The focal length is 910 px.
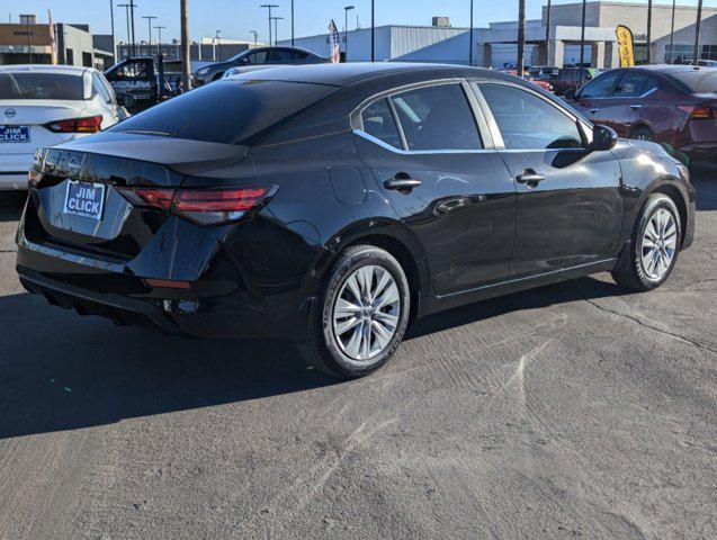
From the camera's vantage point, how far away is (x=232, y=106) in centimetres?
501

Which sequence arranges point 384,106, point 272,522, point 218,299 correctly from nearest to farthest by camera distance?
point 272,522, point 218,299, point 384,106

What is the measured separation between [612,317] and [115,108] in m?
6.89

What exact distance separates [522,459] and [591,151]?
2.87 m

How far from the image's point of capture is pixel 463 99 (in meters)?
5.43

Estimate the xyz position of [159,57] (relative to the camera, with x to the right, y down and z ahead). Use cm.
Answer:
(-574, -611, 2634)

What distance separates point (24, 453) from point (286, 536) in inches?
52.8

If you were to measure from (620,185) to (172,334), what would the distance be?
338cm

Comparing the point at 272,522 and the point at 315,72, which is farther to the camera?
the point at 315,72

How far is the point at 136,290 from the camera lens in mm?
4289

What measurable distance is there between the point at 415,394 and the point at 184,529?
5.46 ft

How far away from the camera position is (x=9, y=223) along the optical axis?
30.9ft

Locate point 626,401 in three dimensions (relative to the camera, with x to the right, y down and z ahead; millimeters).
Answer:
(1327, 649, 4531)

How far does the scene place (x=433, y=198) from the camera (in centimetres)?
498

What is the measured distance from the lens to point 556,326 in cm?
581

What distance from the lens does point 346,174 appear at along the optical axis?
15.2 feet

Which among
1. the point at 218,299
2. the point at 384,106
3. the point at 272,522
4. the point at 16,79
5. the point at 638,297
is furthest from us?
the point at 16,79

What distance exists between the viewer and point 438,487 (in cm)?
357

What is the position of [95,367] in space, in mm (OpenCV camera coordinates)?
(-1432, 529, 4973)

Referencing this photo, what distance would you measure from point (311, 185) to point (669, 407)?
205 centimetres

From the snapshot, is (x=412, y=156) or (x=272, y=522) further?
(x=412, y=156)

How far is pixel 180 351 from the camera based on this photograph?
5.26m

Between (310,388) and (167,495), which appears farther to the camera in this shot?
(310,388)
